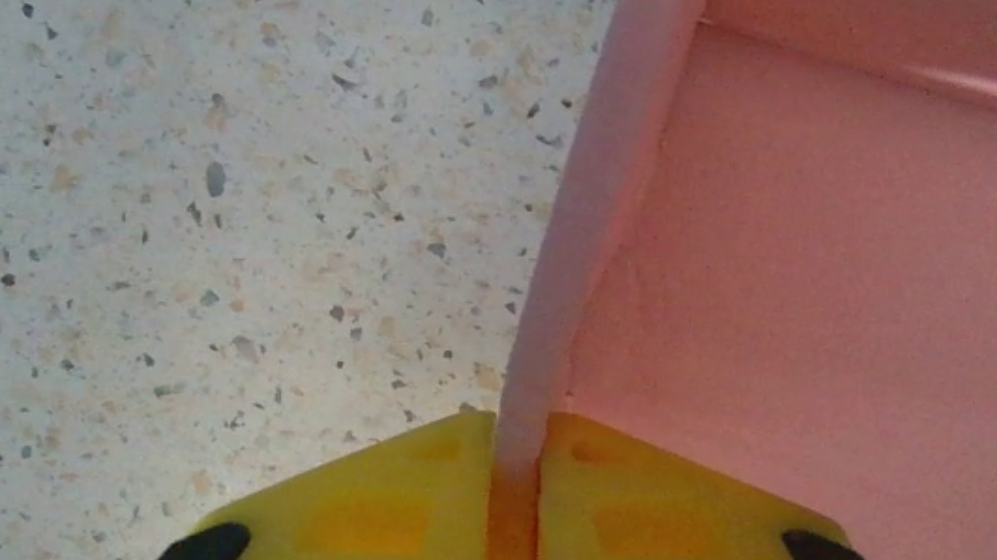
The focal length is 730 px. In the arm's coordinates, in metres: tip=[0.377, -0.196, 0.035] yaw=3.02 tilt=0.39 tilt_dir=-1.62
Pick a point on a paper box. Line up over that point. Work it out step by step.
Paper box: pixel (842, 296)
Spot straight below the gripper: (519, 380)
Offset right in the image ≈ 0.047 m
Offset up in the image ≈ 0.016 m
Image right, in the arm's axes = (cos(yaw), sin(yaw)) = (cos(3.02), sin(3.02)) = (-0.993, 0.121)
Image up, in the arm's axes = (-sin(yaw), cos(yaw)) = (-0.121, -0.993)
Move = offset right × image right + offset up × image up = 0.047 × (-0.993, 0.121) + 0.016 × (-0.121, -0.993) = (-0.049, -0.010) m
Target = tip + move = (0.377, -0.196) + (-0.049, -0.010) = (0.328, -0.206) m
Length of the move = √((-0.049)² + (-0.010)²) = 0.050 m
Lined up before moving (within 0.02 m)? 0.050 ≥ 0.02, so no
